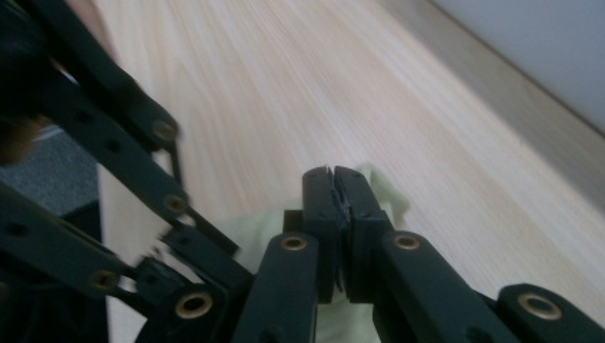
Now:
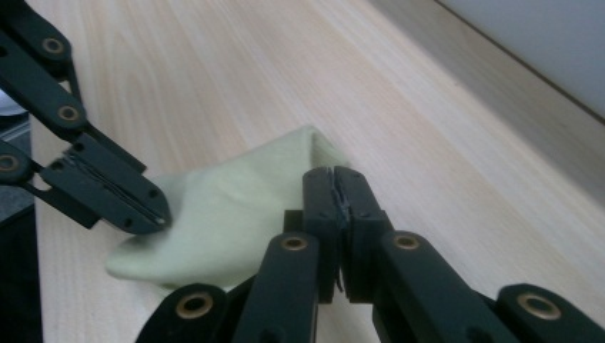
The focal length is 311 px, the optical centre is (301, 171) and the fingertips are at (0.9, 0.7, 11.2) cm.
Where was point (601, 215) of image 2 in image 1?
out of view
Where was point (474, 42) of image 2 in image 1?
[537, 99]
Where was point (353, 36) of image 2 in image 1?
[413, 84]
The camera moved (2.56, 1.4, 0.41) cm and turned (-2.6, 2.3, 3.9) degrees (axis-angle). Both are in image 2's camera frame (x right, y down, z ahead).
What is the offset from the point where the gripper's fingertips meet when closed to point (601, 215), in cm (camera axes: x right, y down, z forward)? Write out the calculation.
In image 1: out of view, so can't triangulate
Estimated depth ≈ 11.7 cm
Right of the camera = (x − centre x) × depth / focal length = (601 − 301) × 11.7 / 311 = 11.3 cm
Down from the camera = (y − centre y) × depth / focal length = (215 − 171) × 11.7 / 311 = 1.7 cm
Offset = (right, down, depth) − fingertips = (11.3, 1.7, 11.7) − (0.9, 0.7, 11.2) = (10.4, 1.0, 0.5) cm
Between the fingers? no
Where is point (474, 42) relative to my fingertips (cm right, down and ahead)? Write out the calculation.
In image 1: (537, 99)
Lens distortion: small
Without the rotation = (537, 99) rotated by (2.6, -2.3, -3.9) degrees = (515, 71)
Shift in x = 515 − 474 = 41 px
Pixels from centre = 515 − 301 = 214 px
Depth = (focal length × move right − pixels from centre × move ahead) / shift = (311 × 2.56 − 214 × 0.41) / 41 = (796.16 − 87.74) / 41 = 708.42 / 41 = 17.3 cm
Right of the camera = (x − centre x) × depth / focal length = (474 − 301) × 17.3 / 311 = 9.6 cm
Down from the camera = (y − centre y) × depth / focal length = (42 − 171) × 17.3 / 311 = -7.2 cm
Offset = (right, down, depth) − fingertips = (9.6, -7.2, 17.3) − (0.9, 0.7, 11.2) = (8.7, -7.9, 6.1) cm
Between the fingers? no
